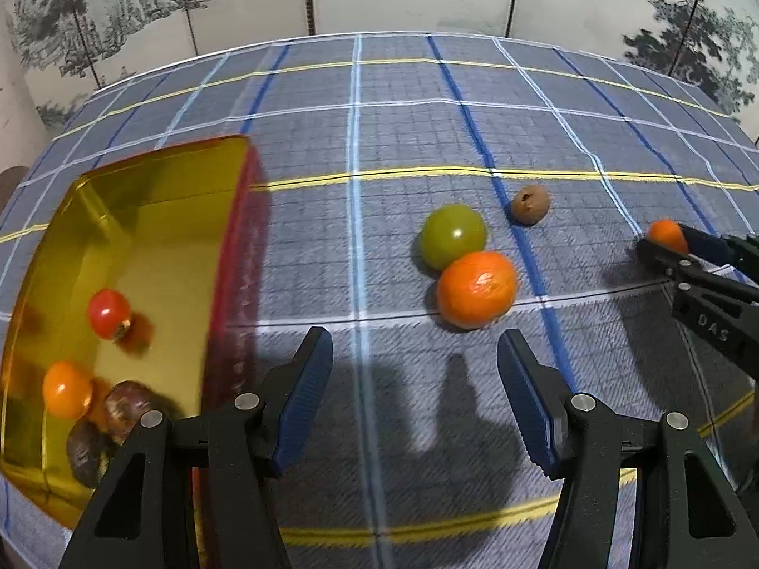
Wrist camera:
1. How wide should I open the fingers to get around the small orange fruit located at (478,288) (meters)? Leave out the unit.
0.040
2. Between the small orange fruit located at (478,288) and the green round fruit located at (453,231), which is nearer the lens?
small orange fruit
